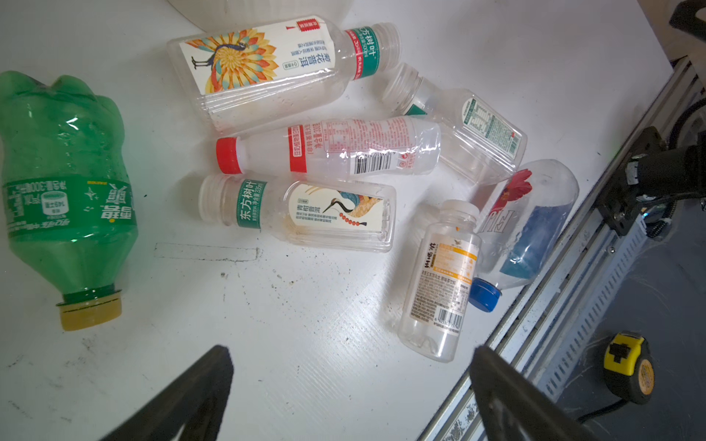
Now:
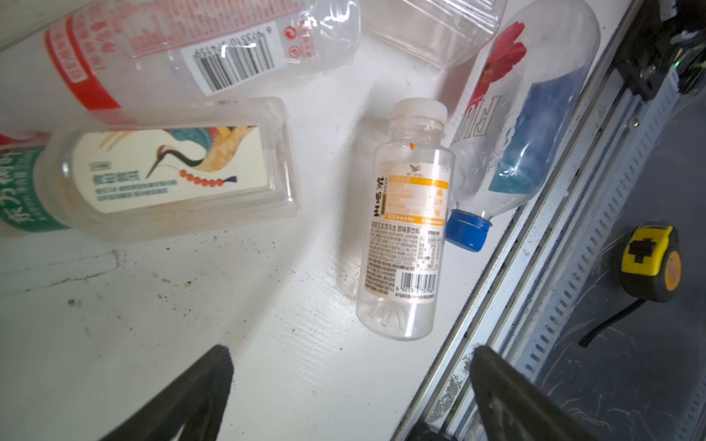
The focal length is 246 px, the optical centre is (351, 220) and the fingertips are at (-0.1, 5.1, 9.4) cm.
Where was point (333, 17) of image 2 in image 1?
[426, 149]
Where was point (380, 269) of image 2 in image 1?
[424, 303]
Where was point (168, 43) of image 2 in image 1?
[346, 149]
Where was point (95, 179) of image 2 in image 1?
[298, 207]
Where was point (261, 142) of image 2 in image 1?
[382, 208]
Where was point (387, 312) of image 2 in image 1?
[423, 337]
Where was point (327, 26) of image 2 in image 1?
[422, 154]
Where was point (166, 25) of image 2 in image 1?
[348, 141]
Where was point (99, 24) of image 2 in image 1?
[318, 135]
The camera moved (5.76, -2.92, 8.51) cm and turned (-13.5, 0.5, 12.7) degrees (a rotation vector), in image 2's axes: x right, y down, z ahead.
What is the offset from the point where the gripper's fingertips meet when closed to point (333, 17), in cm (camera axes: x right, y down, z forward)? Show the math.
In image 1: (426, 149)
Lens distortion: small
Corrected for the turn = (426, 149) rotated by (13.5, -0.5, -12.7) degrees = (406, 64)
Shift in x = 406 − 333 = 73 px
Pixels from centre = 406 − 351 = 55 px
Depth = (focal length × move right − pixels from centre × move ahead) ÷ shift = (246 × 5.76 − 55 × 8.51) ÷ 73 = (1416.96 − 468.05) ÷ 73 = 948.91 ÷ 73 = 13.0 cm
Right of the camera ≈ -1.0 cm
Down from the camera ≈ -10.1 cm
Offset = (right, down, depth) − fingertips = (-1.0, -10.1, 13.0) − (-0.1, 5.1, 9.4) = (-0.9, -15.2, 3.6) cm
Between the fingers? no
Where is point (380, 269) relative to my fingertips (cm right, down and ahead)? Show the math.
In image 1: (424, 303)
Lens distortion: small
Corrected for the turn = (424, 303) rotated by (13.5, -0.5, -12.7) degrees = (428, 226)
Shift in x = 428 − 380 = 48 px
Pixels from centre = 428 − 351 = 77 px
Depth = (focal length × move right − pixels from centre × move ahead) ÷ shift = (246 × 5.76 − 77 × 8.51) ÷ 48 = (1416.96 − 655.27) ÷ 48 = 761.69 ÷ 48 = 15.9 cm
Right of the camera ≈ 1.8 cm
Down from the camera ≈ 2.9 cm
Offset = (right, down, depth) − fingertips = (1.8, 2.9, 15.9) − (-0.1, 5.1, 9.4) = (1.9, -2.2, 6.5) cm
Between the fingers? no
